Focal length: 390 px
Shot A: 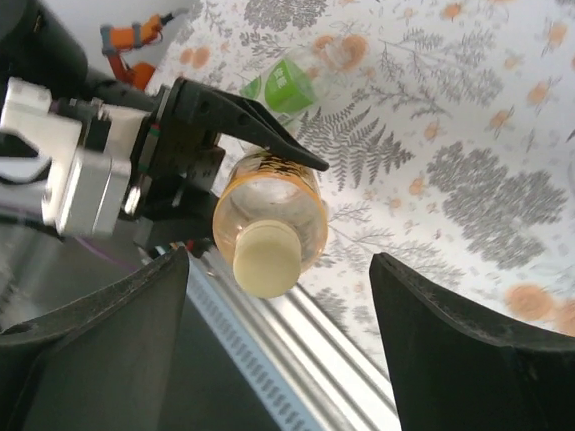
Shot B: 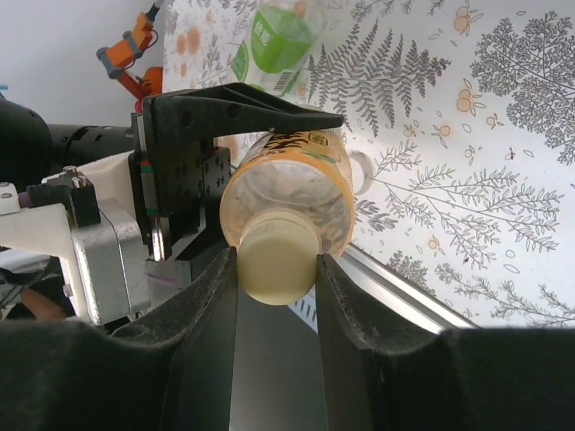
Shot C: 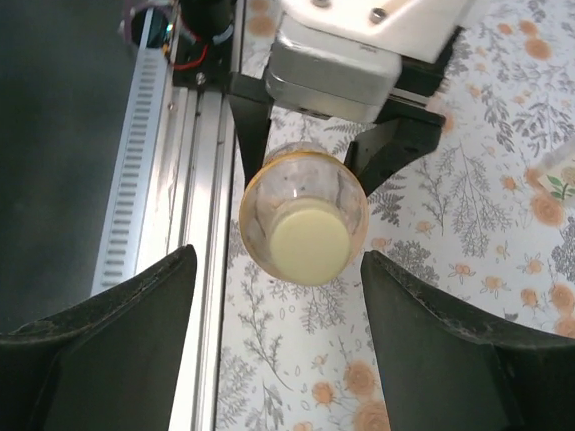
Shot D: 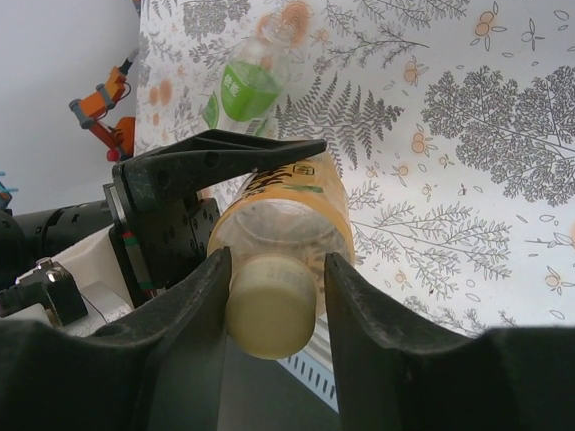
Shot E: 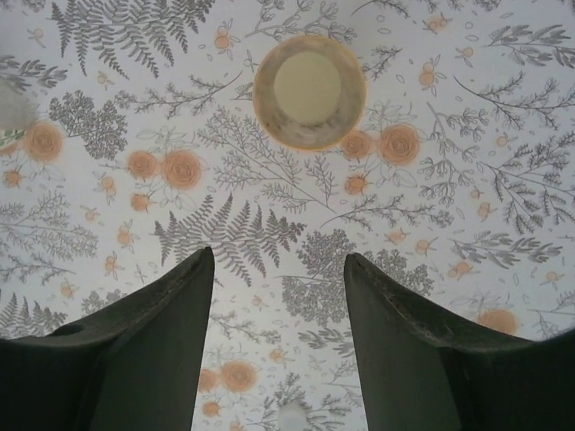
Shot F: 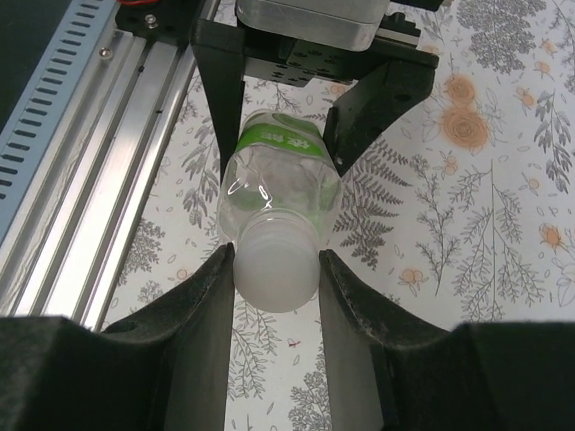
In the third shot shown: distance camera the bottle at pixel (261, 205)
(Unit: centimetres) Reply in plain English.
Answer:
Measured from the camera, the bottle at pixel (261, 205) is 17.5 centimetres away.
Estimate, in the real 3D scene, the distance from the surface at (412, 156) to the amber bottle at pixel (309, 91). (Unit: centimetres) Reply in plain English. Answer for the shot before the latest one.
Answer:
The real-world distance between the surface at (412, 156) and the amber bottle at pixel (309, 91) is approximately 23.3 centimetres.
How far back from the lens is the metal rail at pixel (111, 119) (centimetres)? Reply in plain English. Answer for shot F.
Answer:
From where the picture was taken, the metal rail at pixel (111, 119) is about 33.3 centimetres away.
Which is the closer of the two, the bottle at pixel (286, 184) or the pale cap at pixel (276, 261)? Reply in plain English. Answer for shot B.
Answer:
Measured from the camera, the closer of the bottle at pixel (286, 184) and the pale cap at pixel (276, 261) is the pale cap.
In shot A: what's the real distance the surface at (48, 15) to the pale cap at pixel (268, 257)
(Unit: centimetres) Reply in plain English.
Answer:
The Euclidean distance from the surface at (48, 15) to the pale cap at pixel (268, 257) measures 18.2 centimetres.
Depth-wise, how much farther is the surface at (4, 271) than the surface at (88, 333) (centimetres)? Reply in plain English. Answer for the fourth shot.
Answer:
The camera's distance to the surface at (4, 271) is greater than its distance to the surface at (88, 333) by 6.3 centimetres.
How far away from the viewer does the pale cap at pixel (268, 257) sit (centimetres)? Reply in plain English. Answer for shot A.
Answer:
The photo places the pale cap at pixel (268, 257) at a depth of 16.9 centimetres.
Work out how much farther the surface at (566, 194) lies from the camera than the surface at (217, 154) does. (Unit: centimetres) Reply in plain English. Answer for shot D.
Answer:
From the viewpoint, the surface at (566, 194) is farther than the surface at (217, 154) by approximately 6.2 centimetres.
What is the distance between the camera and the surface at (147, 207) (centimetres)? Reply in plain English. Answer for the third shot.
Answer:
The surface at (147, 207) has a depth from the camera of 42.6 centimetres.
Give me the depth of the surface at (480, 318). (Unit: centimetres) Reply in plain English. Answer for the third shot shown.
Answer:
The estimated depth of the surface at (480, 318) from the camera is 8.4 centimetres.
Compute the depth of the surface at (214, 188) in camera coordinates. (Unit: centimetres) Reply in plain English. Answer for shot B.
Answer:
Looking through the camera, the surface at (214, 188) is about 26.0 centimetres away.
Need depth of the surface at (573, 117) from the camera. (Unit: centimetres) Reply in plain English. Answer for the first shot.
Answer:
The depth of the surface at (573, 117) is 33.2 centimetres.
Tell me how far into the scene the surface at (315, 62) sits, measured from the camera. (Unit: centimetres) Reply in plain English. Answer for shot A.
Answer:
The range from the camera to the surface at (315, 62) is 50.2 centimetres.
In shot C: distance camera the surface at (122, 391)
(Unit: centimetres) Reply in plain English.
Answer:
From where the picture was taken, the surface at (122, 391) is about 8.3 centimetres away.
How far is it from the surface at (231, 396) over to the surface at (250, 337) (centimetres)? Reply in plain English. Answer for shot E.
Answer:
The surface at (231, 396) and the surface at (250, 337) are 7.9 centimetres apart.
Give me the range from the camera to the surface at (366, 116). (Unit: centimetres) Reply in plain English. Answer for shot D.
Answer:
From the look of it, the surface at (366, 116) is 36.2 centimetres from the camera.
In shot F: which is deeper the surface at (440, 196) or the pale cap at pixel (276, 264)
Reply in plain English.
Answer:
Depth comparison of the surface at (440, 196) and the pale cap at pixel (276, 264): the farther is the surface at (440, 196).
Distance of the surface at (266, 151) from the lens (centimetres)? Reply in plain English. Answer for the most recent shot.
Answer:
The surface at (266, 151) lies at roughly 18.4 centimetres from the camera.
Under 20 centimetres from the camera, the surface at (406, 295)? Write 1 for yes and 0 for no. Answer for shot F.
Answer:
0
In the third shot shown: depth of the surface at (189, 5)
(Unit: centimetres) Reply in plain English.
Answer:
Relative to the camera, the surface at (189, 5) sits at a depth of 44.9 centimetres.
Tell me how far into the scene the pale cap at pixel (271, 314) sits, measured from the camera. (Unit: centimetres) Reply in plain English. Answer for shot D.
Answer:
The pale cap at pixel (271, 314) lies at roughly 12.6 centimetres from the camera.
